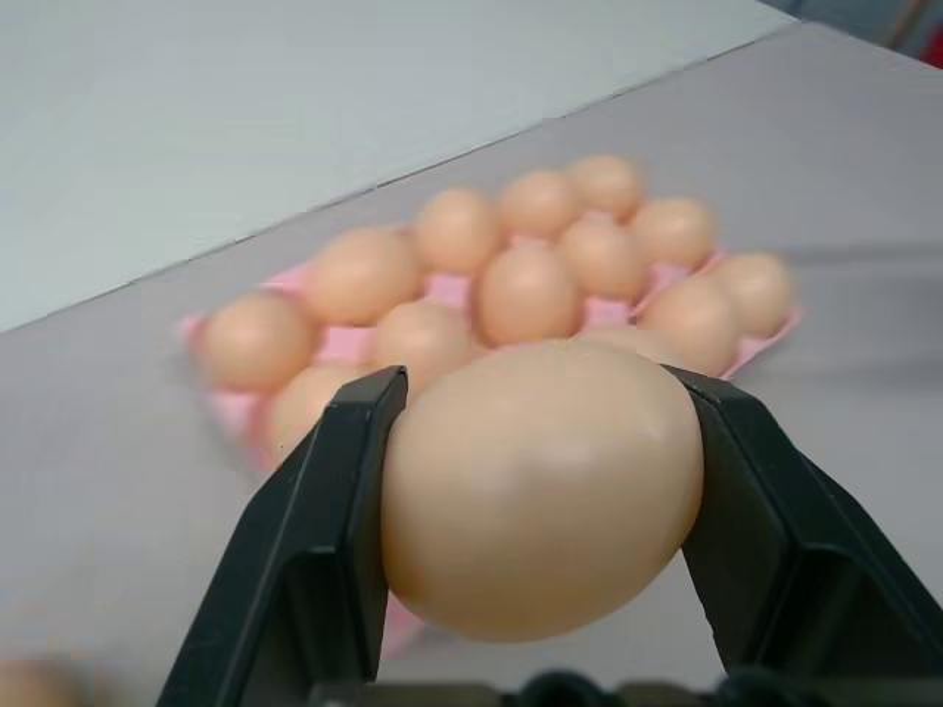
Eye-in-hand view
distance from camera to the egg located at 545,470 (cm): 7.1
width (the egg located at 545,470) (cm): 4.2
